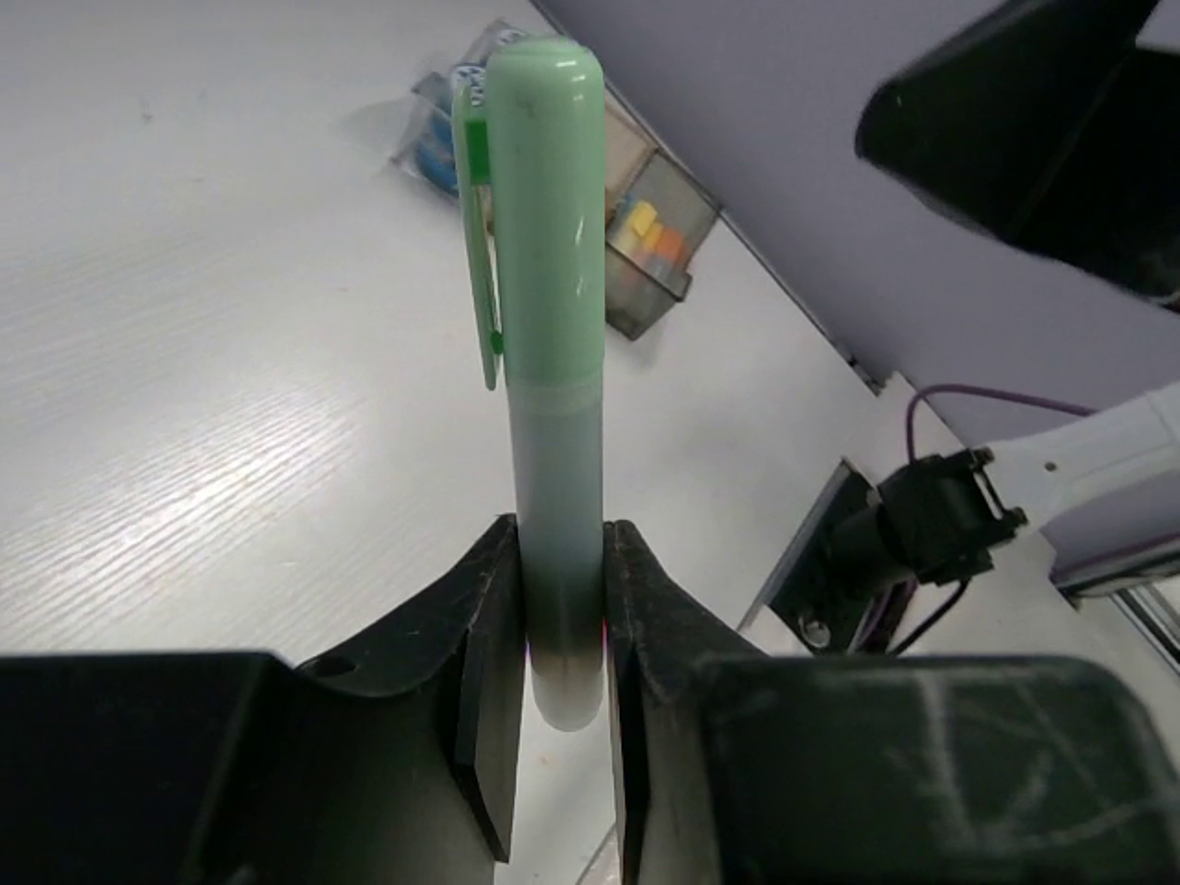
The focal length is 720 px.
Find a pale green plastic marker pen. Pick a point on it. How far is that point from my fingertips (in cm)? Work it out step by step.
Where the fingertips would meet: pixel (567, 531), depth ≈ 14.9 cm
Pale green plastic marker pen: pixel (530, 133), depth ≈ 7.8 cm
Forward = object depth - fingertip depth = 7.8 - 14.9 = -7.1 cm
Right of the fingertips ≈ -0.1 cm
Down from the fingertips ≈ -5.1 cm
Total distance = √(forward² + right² + down²) = √((-7.1)² + (-0.1)² + (-5.1)²) = 8.7 cm
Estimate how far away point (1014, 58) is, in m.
0.14
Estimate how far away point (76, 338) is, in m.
0.36
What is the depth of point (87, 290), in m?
0.37
